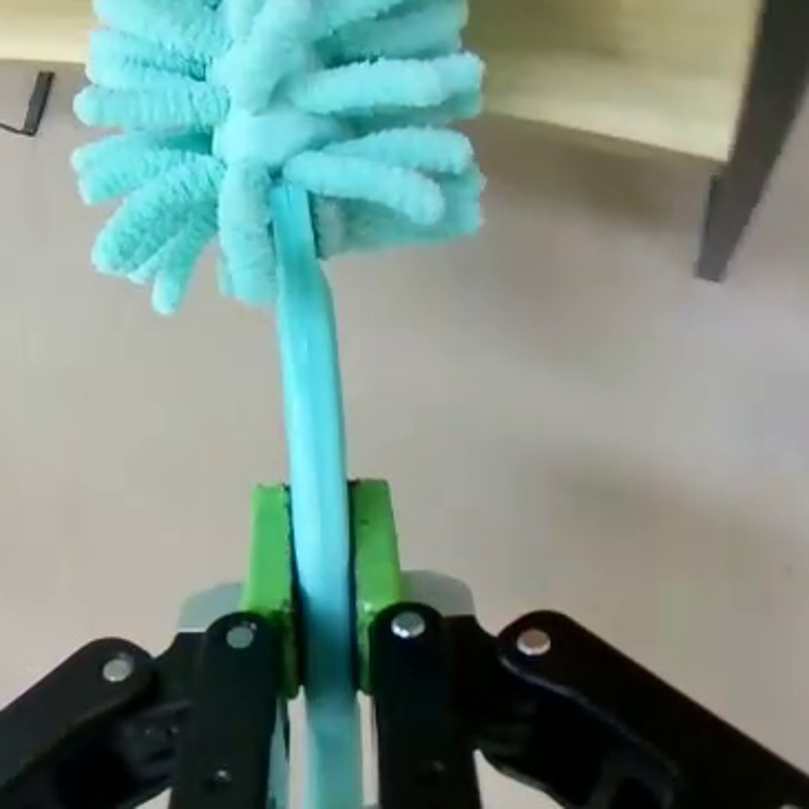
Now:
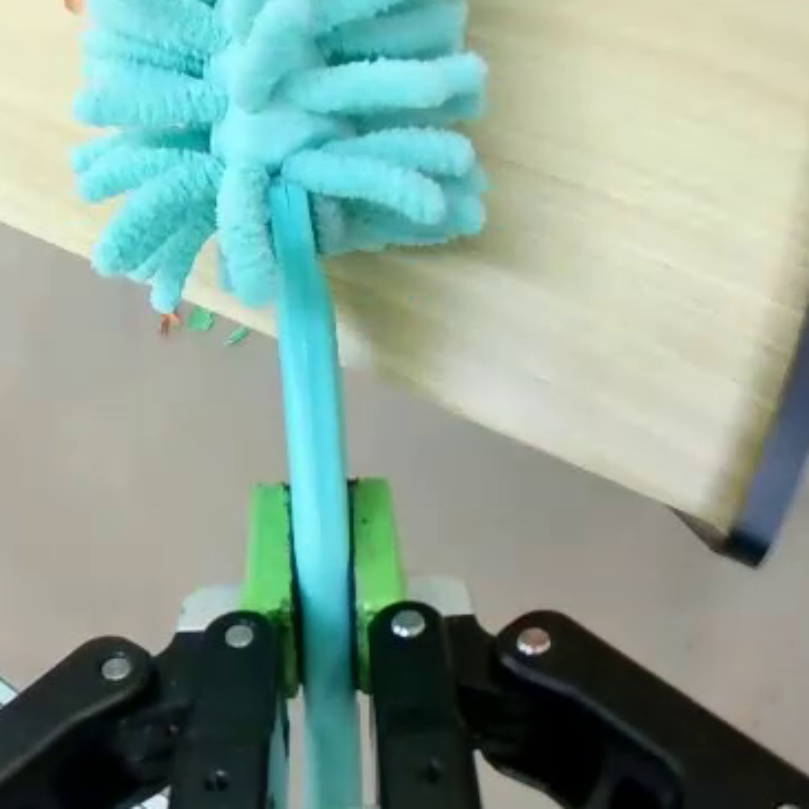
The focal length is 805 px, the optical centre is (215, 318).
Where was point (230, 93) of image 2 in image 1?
moved
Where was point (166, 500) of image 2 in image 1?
[83, 415]
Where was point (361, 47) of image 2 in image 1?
moved
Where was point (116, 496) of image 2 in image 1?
[27, 420]
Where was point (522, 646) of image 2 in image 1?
on the gripper
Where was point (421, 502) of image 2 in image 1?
[409, 361]
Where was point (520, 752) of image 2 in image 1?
on the gripper
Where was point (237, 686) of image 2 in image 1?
on the gripper
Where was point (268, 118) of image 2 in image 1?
moved
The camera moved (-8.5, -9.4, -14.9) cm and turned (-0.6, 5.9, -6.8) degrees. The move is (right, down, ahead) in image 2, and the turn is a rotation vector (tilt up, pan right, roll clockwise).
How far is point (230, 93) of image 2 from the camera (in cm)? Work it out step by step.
Same point in image 1: it moved, so can't triangulate
Estimated depth ≈ 13.6 cm
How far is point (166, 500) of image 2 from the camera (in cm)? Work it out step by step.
Same point in image 1: (83, 415)
Lens distortion: small
Corrected for the turn = (83, 415) rotated by (0.6, -5.9, 6.8) degrees = (-14, 387)
Parallax in x = -14 − 166 = -180 px
Pixels from centre = -14 − 215 = -229 px
Depth = (focal length × move right − pixels from centre × move ahead) ÷ parallax = (805 × (-8.5) − (-229) × (-14.9)) ÷ (-180) = (-6842.5 − 3412.1) ÷ (-180) = -10254.6 ÷ (-180) = 57.0 cm
